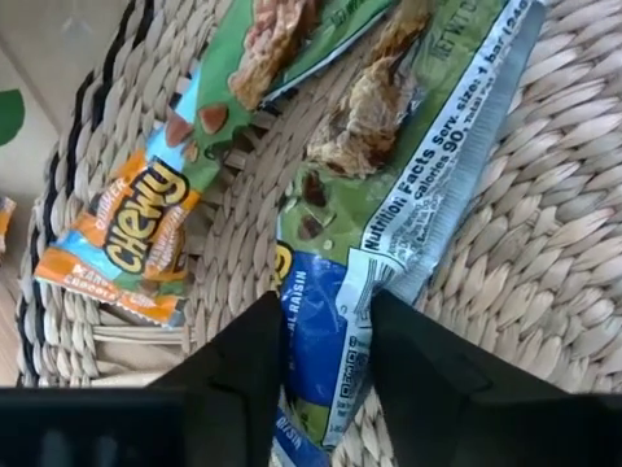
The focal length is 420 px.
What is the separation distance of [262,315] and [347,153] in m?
0.04

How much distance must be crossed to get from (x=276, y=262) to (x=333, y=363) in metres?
0.03

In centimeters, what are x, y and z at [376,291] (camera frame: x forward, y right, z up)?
(9.4, 1.4, -1.3)

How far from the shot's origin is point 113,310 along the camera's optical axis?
0.456ft

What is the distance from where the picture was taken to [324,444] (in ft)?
0.30

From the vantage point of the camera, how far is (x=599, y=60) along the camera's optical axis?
103 mm

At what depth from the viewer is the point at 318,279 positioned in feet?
0.30

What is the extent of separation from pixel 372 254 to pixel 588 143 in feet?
0.20

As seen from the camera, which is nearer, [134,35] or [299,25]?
[299,25]

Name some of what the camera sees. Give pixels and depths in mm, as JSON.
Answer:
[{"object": "green-and-blue granola bar", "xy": [391, 196], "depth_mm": 93}, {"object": "orange bar", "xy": [134, 234], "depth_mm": 112}]

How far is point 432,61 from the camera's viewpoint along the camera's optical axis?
0.310ft

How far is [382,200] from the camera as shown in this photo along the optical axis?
9.3 centimetres

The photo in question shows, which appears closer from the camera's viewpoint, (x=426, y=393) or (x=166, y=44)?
(x=426, y=393)

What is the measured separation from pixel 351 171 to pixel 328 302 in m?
0.03

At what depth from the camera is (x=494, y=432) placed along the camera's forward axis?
5.1 centimetres

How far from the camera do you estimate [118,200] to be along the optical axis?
10.9cm

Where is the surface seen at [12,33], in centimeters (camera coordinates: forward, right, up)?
(14.8, -11.0, 7.4)
